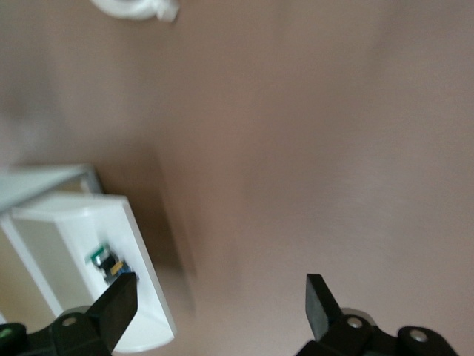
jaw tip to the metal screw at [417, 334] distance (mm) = 99
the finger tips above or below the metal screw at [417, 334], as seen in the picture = above
